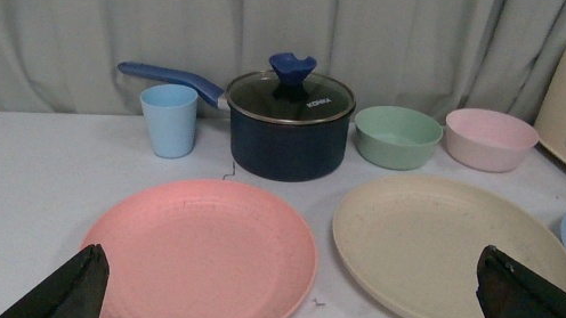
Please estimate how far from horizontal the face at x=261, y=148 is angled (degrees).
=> 82 degrees.
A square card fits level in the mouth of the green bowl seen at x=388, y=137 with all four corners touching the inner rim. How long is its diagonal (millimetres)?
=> 113 mm.
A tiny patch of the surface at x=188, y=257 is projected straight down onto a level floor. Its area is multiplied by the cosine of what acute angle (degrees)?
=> 1 degree.
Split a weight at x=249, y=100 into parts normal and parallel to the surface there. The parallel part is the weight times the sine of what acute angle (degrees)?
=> 3 degrees.
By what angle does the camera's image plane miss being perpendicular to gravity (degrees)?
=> 59 degrees.
